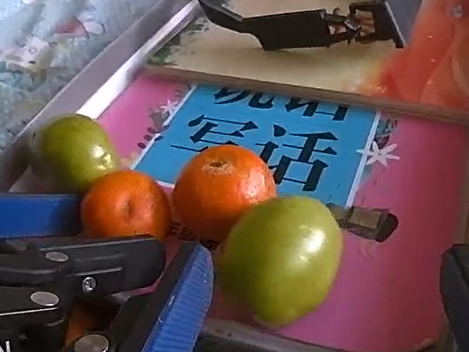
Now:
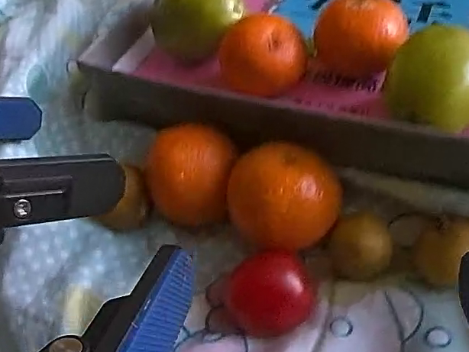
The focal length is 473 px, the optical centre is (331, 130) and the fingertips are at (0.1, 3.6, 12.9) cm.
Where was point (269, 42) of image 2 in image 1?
[123, 210]
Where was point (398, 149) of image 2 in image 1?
out of view
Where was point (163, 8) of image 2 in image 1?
[38, 150]
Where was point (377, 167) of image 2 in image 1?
out of view
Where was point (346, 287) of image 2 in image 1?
out of view
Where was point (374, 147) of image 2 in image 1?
[215, 344]
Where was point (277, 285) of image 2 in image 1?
out of view
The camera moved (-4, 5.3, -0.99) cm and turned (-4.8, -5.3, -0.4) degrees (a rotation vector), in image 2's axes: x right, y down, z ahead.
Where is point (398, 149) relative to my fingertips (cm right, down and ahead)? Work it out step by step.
Match in image 1: out of view, so can't triangulate
Estimated depth ~ 15.5 cm
Right of the camera = (x - centre x) * depth / focal length = (398 - 331) * 15.5 / 473 = 2.2 cm
Down from the camera = (y - centre y) * depth / focal length = (149 - 130) * 15.5 / 473 = 0.6 cm
From the fingertips = (right, down, depth) - fingertips = (2.2, 0.6, 15.5) - (0.1, 3.6, 12.9) = (2.1, -3.0, 2.6) cm
Would closing now pinch that exact spot? no
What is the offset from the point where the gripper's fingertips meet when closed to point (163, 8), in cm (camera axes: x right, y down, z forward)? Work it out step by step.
Match in image 1: (38, 150)
Lens distortion: too large to triangulate
Estimated depth ~ 21.4 cm
Right of the camera ~ -8.2 cm
Down from the camera ~ -5.9 cm
From the fingertips = (right, down, depth) - fingertips = (-8.2, -5.9, 21.4) - (0.1, 3.6, 12.9) = (-8.3, -9.5, 8.5) cm
Would closing now pinch that exact spot? no
